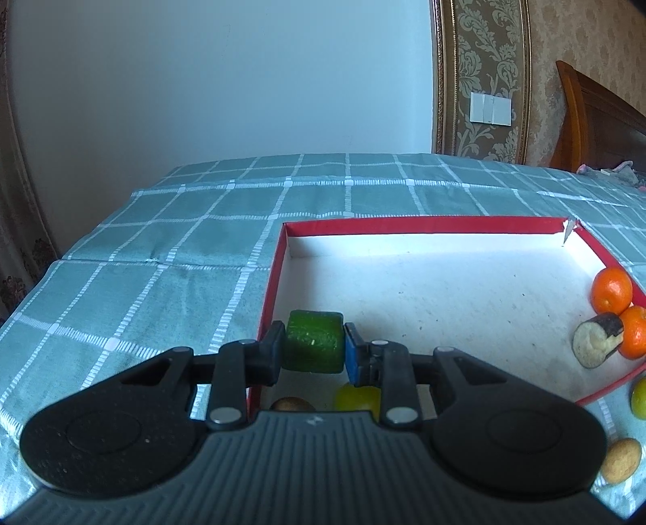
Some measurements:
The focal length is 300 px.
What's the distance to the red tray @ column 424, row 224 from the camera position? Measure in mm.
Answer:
254 mm
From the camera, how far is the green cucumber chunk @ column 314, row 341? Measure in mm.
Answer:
133 mm
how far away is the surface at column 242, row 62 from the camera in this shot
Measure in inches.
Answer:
24.4 in
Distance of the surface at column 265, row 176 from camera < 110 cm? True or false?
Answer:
true
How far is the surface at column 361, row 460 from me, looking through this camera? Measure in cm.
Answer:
4.7 cm
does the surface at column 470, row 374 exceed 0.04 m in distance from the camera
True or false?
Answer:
true
